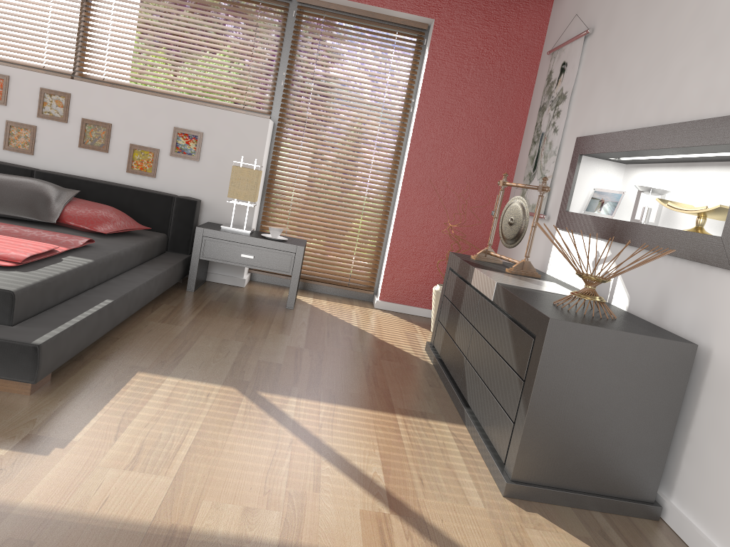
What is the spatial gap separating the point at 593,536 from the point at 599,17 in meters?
2.84

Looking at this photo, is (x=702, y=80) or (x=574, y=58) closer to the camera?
(x=702, y=80)

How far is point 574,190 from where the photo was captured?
3454 millimetres

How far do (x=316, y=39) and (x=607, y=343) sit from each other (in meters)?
3.44

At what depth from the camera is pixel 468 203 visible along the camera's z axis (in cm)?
464

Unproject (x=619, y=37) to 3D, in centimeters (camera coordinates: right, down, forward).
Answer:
(130, -121, 323)

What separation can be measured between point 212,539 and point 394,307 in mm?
3258

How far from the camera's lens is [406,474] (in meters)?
2.08

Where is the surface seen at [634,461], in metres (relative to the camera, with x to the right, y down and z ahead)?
(0.89, 0.62, 2.09)

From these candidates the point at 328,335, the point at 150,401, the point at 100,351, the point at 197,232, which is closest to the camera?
the point at 150,401

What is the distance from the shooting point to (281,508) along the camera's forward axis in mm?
1735

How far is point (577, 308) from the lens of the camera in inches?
92.4

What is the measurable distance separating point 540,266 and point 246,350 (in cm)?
181

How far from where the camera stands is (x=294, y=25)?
180 inches

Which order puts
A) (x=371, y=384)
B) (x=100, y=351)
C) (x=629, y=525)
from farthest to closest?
(x=371, y=384), (x=100, y=351), (x=629, y=525)

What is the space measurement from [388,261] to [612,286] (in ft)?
6.85

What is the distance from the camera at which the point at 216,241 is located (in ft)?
13.3

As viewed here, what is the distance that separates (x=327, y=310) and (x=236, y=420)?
209 cm

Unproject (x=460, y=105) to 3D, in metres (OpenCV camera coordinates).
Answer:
(0.68, -1.21, 4.53)

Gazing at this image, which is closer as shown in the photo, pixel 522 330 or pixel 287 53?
pixel 522 330

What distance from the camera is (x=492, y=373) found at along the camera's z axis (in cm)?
247

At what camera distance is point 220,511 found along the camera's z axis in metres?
1.66

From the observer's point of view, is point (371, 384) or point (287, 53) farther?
point (287, 53)
